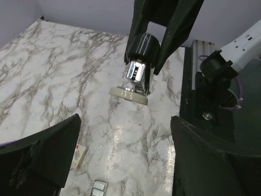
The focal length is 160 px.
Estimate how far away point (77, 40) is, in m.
0.68
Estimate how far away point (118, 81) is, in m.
0.55
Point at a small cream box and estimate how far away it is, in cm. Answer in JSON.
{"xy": [79, 152], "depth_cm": 38.4}
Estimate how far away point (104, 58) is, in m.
0.62
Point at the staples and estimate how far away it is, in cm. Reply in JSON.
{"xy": [98, 187], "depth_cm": 34.5}
